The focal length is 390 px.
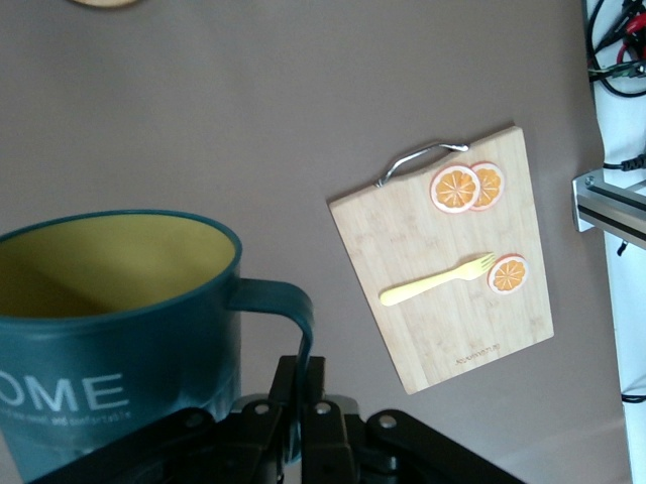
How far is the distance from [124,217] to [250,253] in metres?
0.321

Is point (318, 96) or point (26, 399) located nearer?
point (26, 399)

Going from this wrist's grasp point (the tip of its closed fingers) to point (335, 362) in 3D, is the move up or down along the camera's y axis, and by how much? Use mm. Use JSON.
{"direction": "down", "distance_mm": 106}

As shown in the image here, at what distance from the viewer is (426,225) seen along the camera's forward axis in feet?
1.562

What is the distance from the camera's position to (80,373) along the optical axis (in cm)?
9.4

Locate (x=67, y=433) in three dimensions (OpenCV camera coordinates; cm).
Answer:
(-6.8, 4.9, 10.2)

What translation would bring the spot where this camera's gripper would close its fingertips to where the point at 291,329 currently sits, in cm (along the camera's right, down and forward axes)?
(-3.7, 5.0, 36.7)

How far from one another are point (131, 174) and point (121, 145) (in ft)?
0.103

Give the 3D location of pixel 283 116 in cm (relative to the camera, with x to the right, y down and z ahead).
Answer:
(-4.6, -13.9, 41.7)

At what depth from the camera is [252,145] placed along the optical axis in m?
0.425

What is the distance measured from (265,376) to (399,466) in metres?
0.482

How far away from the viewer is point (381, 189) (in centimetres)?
44.9

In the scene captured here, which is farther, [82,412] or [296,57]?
[296,57]

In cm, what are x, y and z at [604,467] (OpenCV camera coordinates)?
(54.9, 43.7, 76.9)

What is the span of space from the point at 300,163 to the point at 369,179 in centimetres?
8.4

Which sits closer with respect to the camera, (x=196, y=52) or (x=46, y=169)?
(x=196, y=52)

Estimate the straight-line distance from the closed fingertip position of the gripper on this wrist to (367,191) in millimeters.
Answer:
319

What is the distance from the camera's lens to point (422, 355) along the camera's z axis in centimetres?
56.3

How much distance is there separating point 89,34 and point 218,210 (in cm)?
20.4

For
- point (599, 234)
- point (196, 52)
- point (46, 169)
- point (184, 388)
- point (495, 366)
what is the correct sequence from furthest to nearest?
point (495, 366)
point (599, 234)
point (46, 169)
point (196, 52)
point (184, 388)

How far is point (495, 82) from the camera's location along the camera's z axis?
0.432 m

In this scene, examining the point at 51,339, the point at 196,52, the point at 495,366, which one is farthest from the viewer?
the point at 495,366

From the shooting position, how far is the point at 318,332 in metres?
0.539

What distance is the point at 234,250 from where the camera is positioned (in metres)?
0.132

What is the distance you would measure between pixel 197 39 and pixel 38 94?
0.163 metres

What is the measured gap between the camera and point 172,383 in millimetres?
108

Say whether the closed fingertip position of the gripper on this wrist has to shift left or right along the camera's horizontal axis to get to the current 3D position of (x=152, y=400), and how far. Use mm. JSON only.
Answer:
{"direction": "left", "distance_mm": 37}
